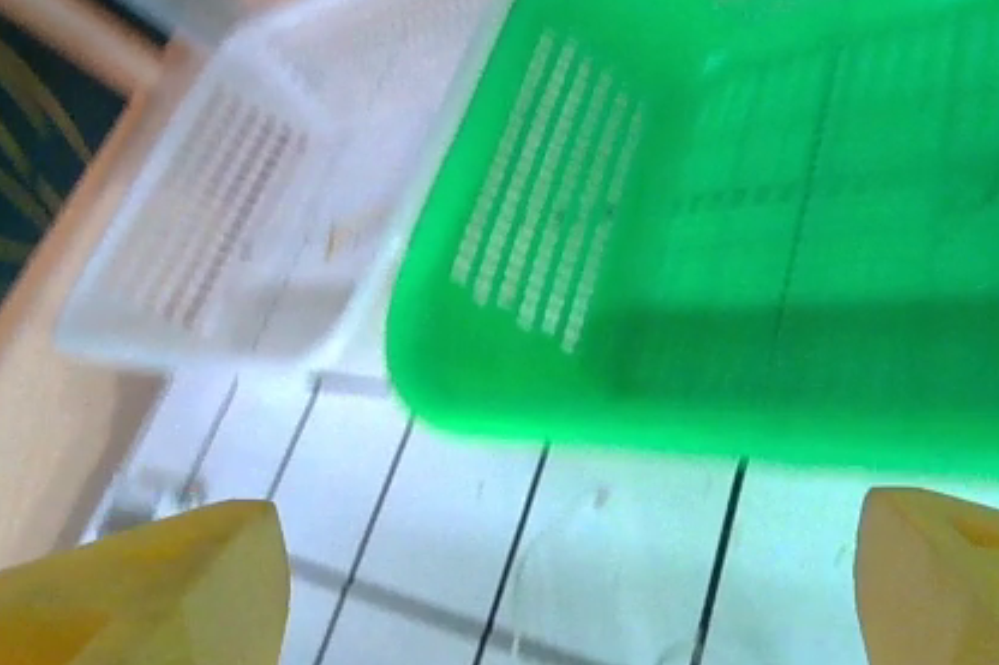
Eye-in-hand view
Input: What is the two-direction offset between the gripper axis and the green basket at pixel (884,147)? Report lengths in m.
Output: 0.132m right, 0.079m down
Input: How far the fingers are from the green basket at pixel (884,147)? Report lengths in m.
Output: 0.318m
